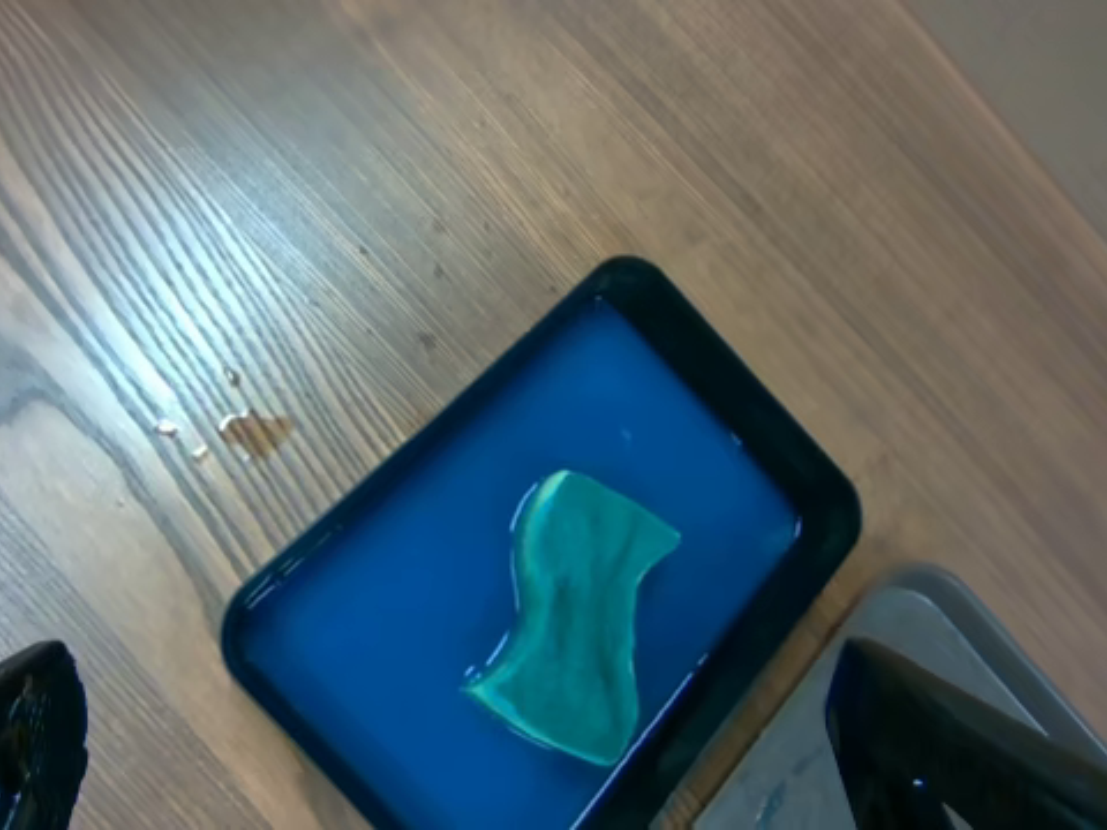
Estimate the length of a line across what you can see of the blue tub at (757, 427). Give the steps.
Real size ≈ 19.7 cm
Edge pixels: (413, 437), (699, 753)
Size in pixels = √((699 - 413)² + (753 - 437)²) = 426 px
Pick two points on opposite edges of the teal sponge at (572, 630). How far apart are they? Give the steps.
Real size ≈ 11.6 cm
Edge pixels: (538, 742), (615, 489)
Size in pixels = √((615 - 538)² + (742 - 489)²) = 264 px
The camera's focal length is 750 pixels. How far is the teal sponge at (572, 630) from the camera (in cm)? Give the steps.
Depth = focal length · real size / size in pixels = 750 · 11.6 / 264 = 33.0 cm
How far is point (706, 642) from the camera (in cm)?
37.3
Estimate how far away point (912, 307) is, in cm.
46.9
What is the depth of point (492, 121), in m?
0.421
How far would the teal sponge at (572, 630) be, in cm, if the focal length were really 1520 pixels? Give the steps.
Depth = focal length · real size / size in pixels = 1520 · 11.6 / 264 = 66.8 cm
